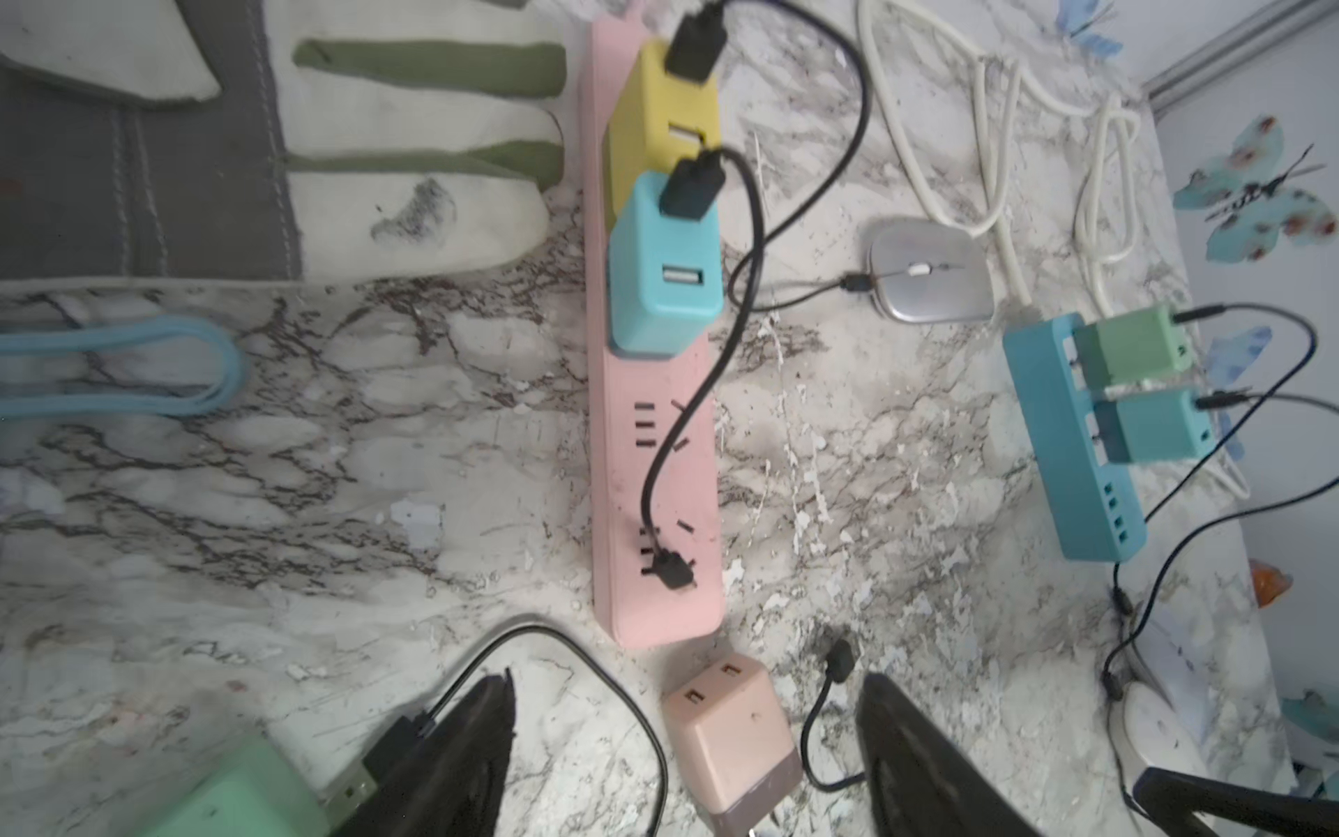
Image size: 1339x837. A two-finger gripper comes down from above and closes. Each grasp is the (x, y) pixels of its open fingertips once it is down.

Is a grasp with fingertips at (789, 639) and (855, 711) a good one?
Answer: Yes

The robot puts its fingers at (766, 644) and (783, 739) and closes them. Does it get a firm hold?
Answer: No

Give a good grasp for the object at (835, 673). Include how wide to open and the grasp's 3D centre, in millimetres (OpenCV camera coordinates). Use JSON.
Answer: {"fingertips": [[803, 644], [847, 698]], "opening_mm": 36, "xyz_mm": [70, 107, 219]}

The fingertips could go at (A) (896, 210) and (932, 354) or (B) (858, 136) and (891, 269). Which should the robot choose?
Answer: A

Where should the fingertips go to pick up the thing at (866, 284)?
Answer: [[900, 216], [928, 347]]

